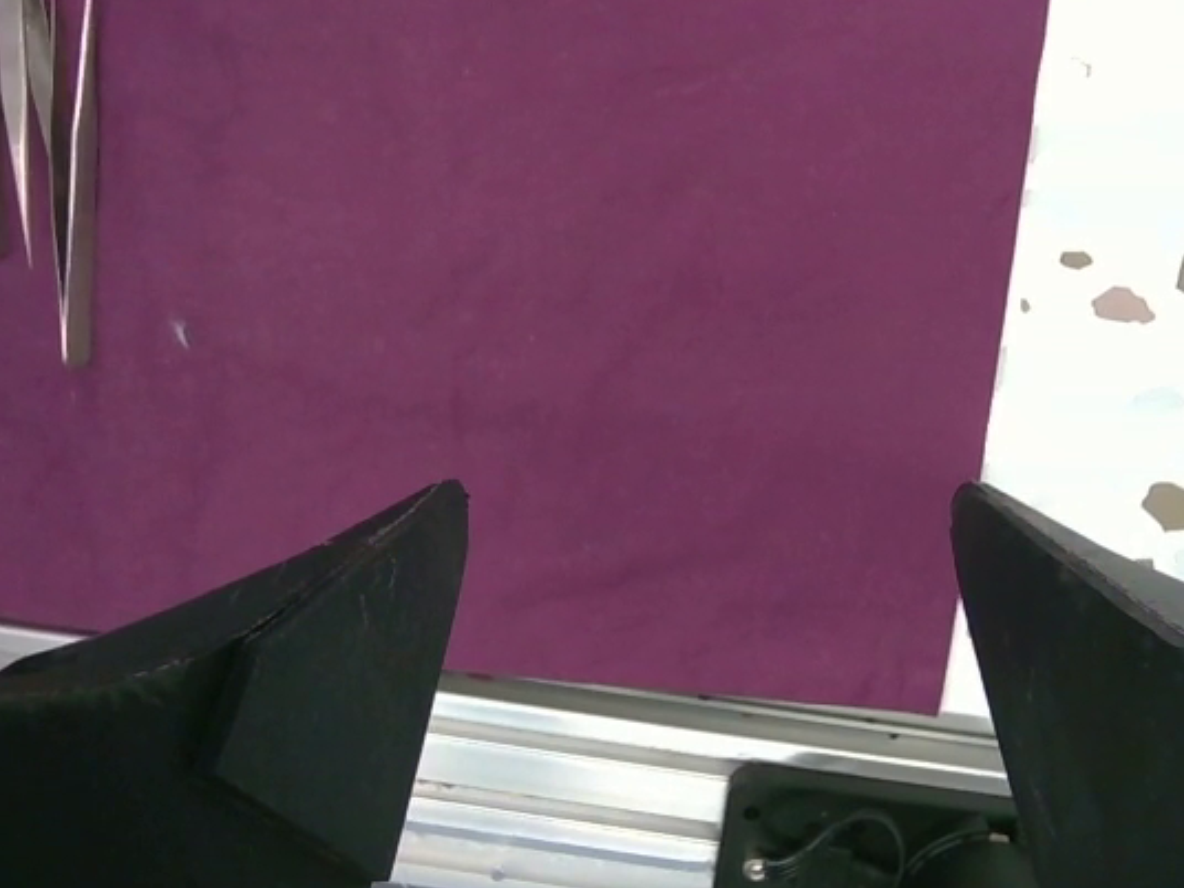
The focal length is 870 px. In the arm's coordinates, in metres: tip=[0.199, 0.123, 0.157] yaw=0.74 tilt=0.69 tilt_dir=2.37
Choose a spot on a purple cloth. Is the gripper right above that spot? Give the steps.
Purple cloth: at (577, 186)
Going straight down, the gripper lands at: (736, 372)
Offset right in the image ≈ -0.051 m
Offset up in the image ≈ 0.060 m
Image right, in the arm's axes = (cos(yaw), sin(yaw)) = (cos(0.74), sin(0.74)) = (0.738, 0.674)
Image up, in the arm's axes = (-sin(yaw), cos(yaw)) = (-0.674, 0.738)
Move = offset right * image right + offset up * image up = -0.051 * (0.738, 0.674) + 0.060 * (-0.674, 0.738) = (-0.078, 0.010) m
New position = tip + move = (0.199, 0.123) + (-0.078, 0.010) = (0.121, 0.133) m
Distance to move = sqrt((-0.078)^2 + 0.010^2) = 0.079 m
Lined up (within 0.02 m)? 0.079 >= 0.02, so no
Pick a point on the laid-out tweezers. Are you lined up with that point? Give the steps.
Laid-out tweezers: at (27, 93)
Going straight down, the gripper lands at: (736, 372)
Offset right in the image ≈ -0.228 m
Offset up in the image ≈ 0.092 m
Image right, in the arm's axes = (cos(yaw), sin(yaw)) = (cos(0.74), sin(0.74)) = (0.738, 0.674)
Image up, in the arm's axes = (-sin(yaw), cos(yaw)) = (-0.674, 0.738)
Move = offset right * image right + offset up * image up = -0.228 * (0.738, 0.674) + 0.092 * (-0.674, 0.738) = (-0.230, -0.086) m
New position = tip + move = (0.199, 0.123) + (-0.230, -0.086) = (-0.031, 0.037) m
Distance to move = sqrt((-0.230)^2 + (-0.086)^2) = 0.246 m
Lined up (within 0.02 m)? 0.246 >= 0.02, so no
